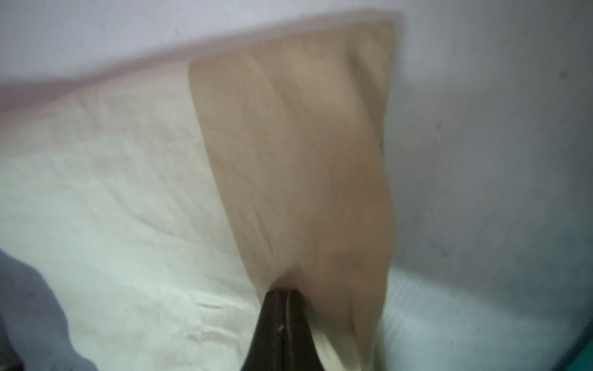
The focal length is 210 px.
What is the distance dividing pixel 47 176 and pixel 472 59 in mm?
166

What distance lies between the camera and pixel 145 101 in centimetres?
7.9

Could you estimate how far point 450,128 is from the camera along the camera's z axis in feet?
0.26

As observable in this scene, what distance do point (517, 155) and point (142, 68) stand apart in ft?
0.47

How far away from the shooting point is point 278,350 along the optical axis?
0.07 m

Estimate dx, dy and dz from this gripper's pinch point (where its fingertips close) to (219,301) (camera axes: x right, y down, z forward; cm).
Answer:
(-3.5, 0.2, 0.7)

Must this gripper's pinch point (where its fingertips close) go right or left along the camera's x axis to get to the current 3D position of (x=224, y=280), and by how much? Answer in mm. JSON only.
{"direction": "left", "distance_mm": 32}

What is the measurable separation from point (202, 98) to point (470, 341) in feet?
0.51

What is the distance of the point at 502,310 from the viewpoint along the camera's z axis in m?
0.09

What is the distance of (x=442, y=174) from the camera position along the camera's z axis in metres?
0.08

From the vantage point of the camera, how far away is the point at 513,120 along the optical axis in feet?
0.24

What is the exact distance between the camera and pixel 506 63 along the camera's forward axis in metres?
0.07

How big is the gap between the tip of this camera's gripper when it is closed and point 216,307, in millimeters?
38

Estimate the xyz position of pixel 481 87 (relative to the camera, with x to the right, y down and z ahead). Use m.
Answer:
(0.068, -0.032, 0.073)

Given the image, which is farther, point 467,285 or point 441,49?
point 467,285

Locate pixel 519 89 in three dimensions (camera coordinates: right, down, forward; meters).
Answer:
(0.079, -0.031, 0.072)

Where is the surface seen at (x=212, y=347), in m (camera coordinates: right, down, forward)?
(-0.040, 0.078, 0.108)

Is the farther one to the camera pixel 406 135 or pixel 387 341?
pixel 387 341

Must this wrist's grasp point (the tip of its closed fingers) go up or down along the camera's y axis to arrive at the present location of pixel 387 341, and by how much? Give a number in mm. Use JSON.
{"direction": "down", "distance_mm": 24}

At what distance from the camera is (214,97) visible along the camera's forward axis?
0.07 meters

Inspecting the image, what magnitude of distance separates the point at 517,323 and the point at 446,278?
0.04 m

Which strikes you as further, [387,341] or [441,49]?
[387,341]

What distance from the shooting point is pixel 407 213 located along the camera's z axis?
3.50 inches

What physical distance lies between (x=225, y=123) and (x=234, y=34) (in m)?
0.03

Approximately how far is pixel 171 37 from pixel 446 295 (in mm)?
153
